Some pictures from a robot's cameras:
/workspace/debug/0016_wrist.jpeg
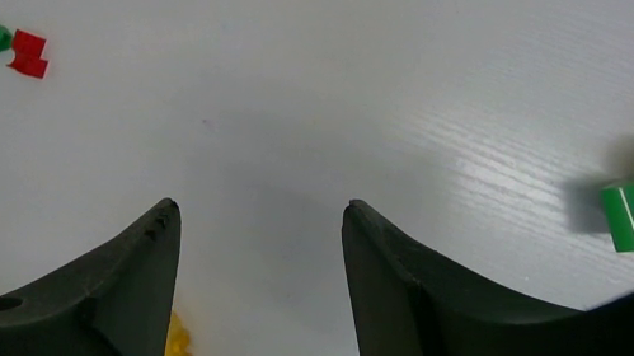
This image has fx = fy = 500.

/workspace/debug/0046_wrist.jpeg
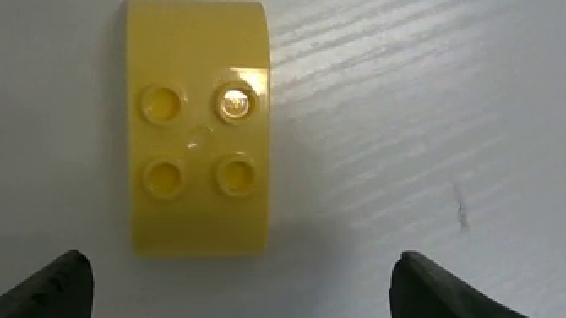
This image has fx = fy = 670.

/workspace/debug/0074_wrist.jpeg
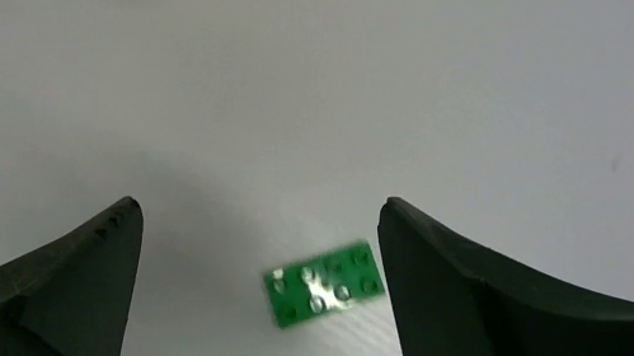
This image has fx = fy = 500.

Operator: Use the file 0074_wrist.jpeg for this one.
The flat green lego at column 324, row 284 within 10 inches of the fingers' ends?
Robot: Yep.
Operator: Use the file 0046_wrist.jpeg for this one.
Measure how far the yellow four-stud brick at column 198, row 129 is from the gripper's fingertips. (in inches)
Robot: 1.3 inches.
